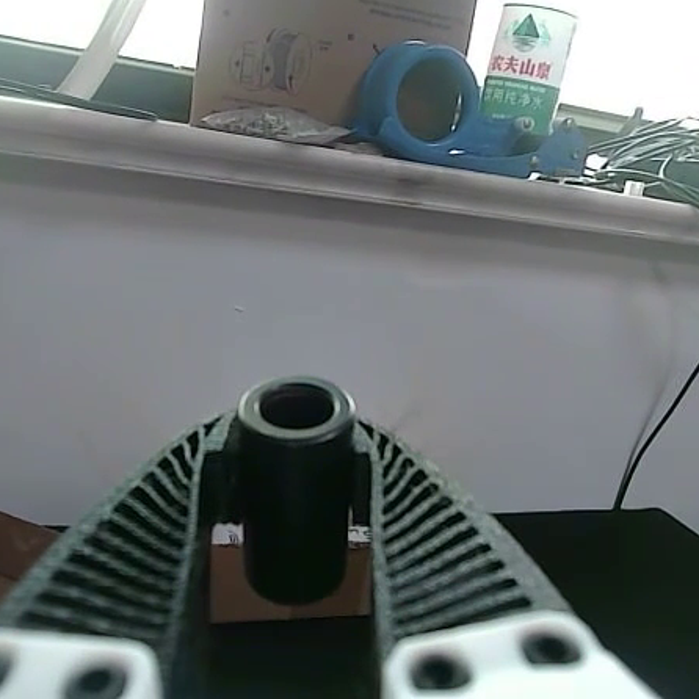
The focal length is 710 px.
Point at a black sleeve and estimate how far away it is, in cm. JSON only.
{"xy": [295, 528], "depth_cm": 12.5}
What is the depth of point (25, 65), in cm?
57.5
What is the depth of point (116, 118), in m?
0.414
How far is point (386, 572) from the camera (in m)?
0.092
